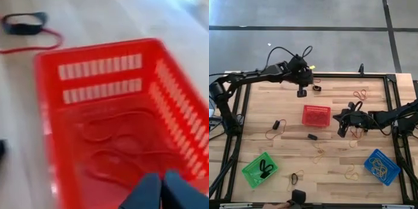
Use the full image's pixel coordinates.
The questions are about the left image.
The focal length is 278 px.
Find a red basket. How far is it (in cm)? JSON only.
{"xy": [131, 122], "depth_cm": 25.9}
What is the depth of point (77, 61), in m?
0.24
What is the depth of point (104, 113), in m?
0.26
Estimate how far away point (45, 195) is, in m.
0.21
